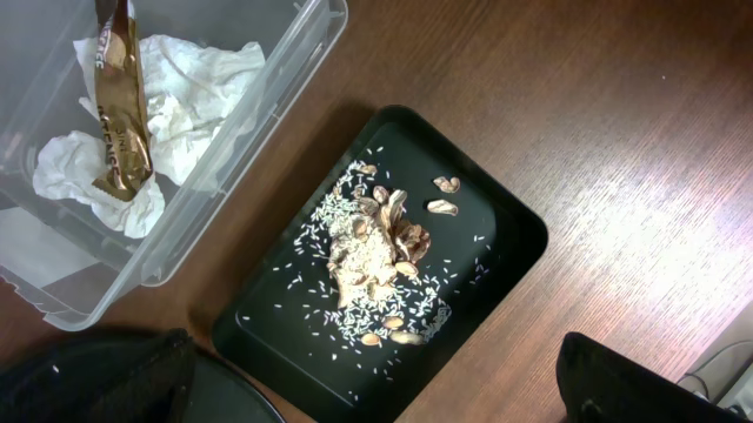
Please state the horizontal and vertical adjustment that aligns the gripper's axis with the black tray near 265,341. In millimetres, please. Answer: left 109 mm, then down 204 mm
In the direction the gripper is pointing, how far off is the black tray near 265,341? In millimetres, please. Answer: 217 mm
